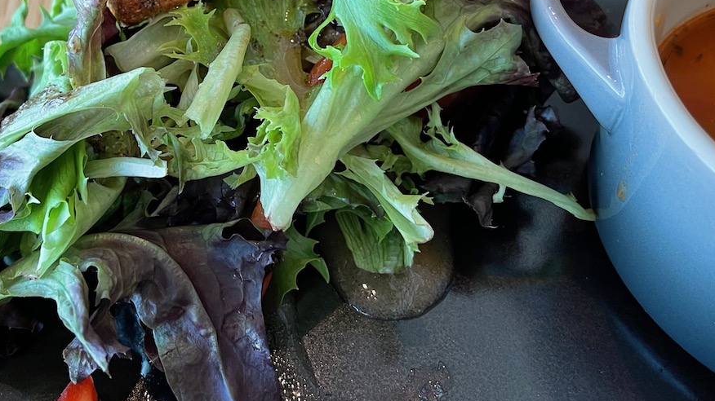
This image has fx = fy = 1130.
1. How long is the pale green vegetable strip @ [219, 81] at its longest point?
2.3 cm
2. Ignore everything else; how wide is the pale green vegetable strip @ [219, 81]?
0.5 cm
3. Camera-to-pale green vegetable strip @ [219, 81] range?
23.0 cm
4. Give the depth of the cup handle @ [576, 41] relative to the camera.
22.0 cm
